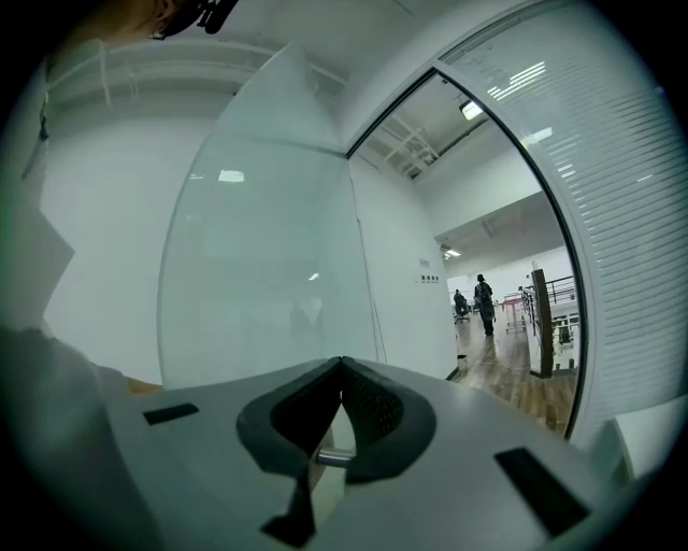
Input: Range to pixel (431, 272)? [m]
Output: 2.00
Input: I need to know which is nearer the camera, pixel (433, 188) or pixel (471, 158).
Output: pixel (471, 158)
Input: What's the depth of pixel (426, 259) in this frame? [m]
Output: 1.98
